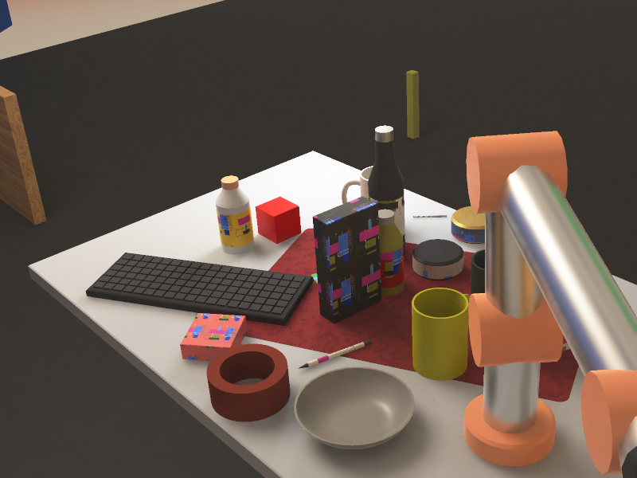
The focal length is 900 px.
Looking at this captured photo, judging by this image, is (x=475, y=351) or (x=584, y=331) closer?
(x=584, y=331)

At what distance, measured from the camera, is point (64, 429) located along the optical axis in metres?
2.425

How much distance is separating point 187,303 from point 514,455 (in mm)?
593

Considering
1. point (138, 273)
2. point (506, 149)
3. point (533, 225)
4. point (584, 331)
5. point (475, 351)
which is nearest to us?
point (584, 331)

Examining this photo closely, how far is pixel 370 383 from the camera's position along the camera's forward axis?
48.16 inches

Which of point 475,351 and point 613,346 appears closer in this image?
point 613,346

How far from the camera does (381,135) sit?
144.3cm

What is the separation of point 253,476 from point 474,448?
3.971 ft

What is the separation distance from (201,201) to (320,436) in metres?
0.760

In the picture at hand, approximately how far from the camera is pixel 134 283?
149.8 centimetres

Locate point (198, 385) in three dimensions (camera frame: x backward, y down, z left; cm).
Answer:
(-127.5, 20.8, 17.1)

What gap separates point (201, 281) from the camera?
149.0 cm

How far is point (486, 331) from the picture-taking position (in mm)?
1015

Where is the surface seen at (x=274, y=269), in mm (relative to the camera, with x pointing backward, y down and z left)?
(-1540, 53, 76)

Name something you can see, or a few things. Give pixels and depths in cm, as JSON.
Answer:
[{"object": "can", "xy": [468, 225], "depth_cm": 155.8}, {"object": "keyboard", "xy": [202, 287], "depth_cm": 147.1}, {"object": "bowl", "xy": [354, 407], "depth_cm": 120.4}, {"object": "box", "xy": [212, 335], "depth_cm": 133.1}]

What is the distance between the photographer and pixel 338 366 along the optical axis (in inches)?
50.82

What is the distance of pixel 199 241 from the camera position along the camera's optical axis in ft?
5.399

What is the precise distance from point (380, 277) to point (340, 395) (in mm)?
252
